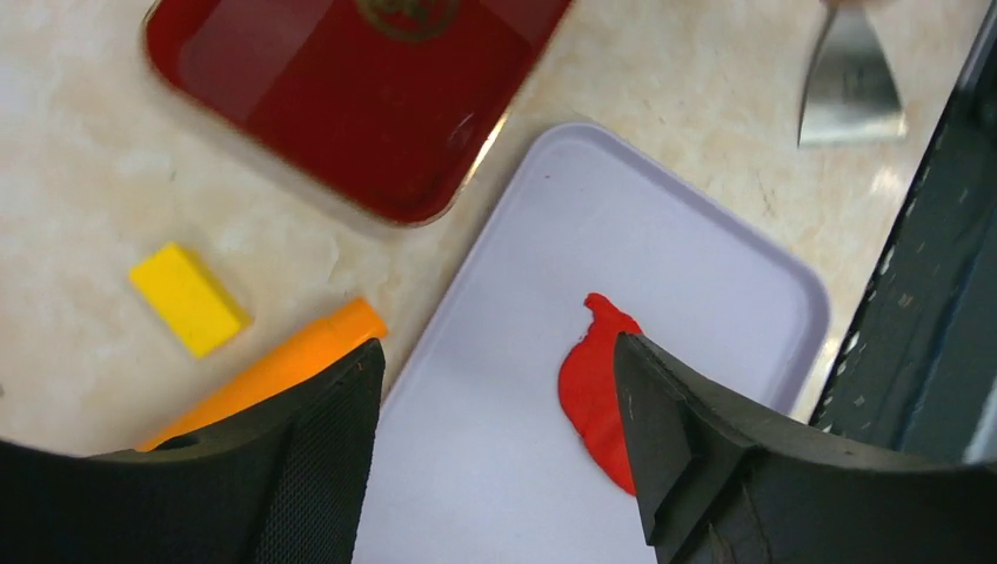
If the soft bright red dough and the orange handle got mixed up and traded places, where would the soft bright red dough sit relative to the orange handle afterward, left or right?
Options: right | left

left

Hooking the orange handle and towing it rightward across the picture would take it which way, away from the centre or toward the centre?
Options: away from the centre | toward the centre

toward the centre

